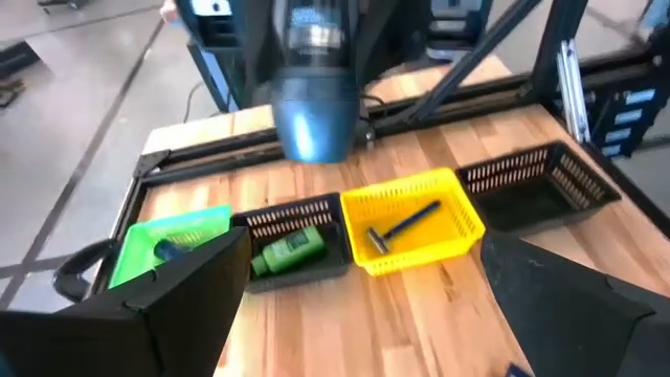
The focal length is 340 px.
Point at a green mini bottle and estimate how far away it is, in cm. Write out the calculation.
Location: (287, 251)
Endpoints: (280, 240), (292, 264)
Size in pixels = sqrt((292 - 280)^2 + (264 - 240)^2) = 27 px
Actual size ≈ 3.7 cm
Depth = focal length * actual size / size in pixels = 340 * 3.7 / 27 = 46.6 cm
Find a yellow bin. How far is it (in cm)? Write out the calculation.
Location: (378, 204)
Endpoints: (350, 236), (471, 206)
Size in pixels = sqrt((471 - 350)^2 + (236 - 206)^2) = 125 px
Actual size ≈ 16.1 cm
Depth = focal length * actual size / size in pixels = 340 * 16.1 / 125 = 43.8 cm
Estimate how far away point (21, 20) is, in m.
4.346
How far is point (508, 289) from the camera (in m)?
0.093
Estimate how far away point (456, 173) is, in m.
0.456
